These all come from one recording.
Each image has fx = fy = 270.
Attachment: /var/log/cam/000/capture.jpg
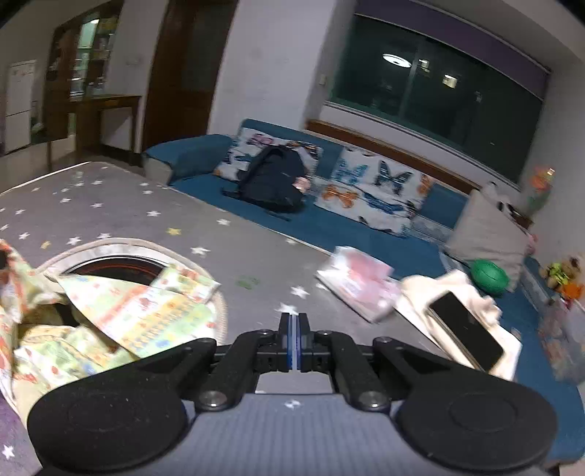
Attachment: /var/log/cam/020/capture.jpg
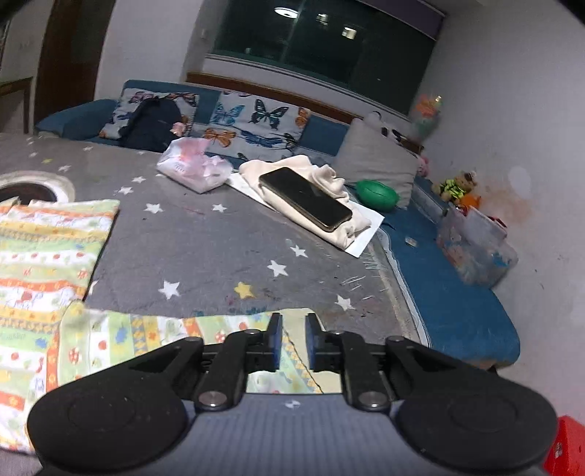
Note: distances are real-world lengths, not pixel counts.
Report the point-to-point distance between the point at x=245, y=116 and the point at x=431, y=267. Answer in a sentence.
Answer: The distance is about 1.38m.
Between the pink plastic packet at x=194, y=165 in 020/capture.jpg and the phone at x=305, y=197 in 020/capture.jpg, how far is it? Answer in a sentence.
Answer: It comes to 0.19m.
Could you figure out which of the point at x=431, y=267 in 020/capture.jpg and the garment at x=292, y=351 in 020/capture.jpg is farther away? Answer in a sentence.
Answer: The point at x=431, y=267 in 020/capture.jpg lies farther out.
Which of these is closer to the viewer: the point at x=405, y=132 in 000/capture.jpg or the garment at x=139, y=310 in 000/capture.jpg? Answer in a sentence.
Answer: That would be the garment at x=139, y=310 in 000/capture.jpg.
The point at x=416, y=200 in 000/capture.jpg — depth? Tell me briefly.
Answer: 1.54m.
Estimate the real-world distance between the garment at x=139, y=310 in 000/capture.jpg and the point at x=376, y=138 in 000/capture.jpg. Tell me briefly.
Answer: approx 2.34m
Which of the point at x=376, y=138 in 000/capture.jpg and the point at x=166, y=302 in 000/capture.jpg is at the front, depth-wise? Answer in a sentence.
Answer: The point at x=166, y=302 in 000/capture.jpg is the nearer one.
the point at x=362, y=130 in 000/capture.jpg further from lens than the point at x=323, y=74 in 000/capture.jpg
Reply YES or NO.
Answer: YES.
